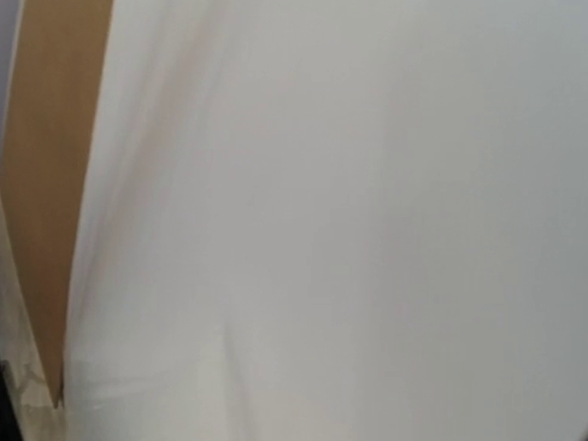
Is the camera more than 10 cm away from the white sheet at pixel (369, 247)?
Yep.
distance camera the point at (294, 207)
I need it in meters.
I'd say 0.165 m.
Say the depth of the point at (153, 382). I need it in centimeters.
Somewhere near 24.5 cm.
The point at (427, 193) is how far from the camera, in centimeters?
About 12.8 cm from the camera.
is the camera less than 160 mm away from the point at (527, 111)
Yep.
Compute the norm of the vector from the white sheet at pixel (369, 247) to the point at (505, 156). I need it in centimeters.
Roughly 4.1 cm in a straight line.
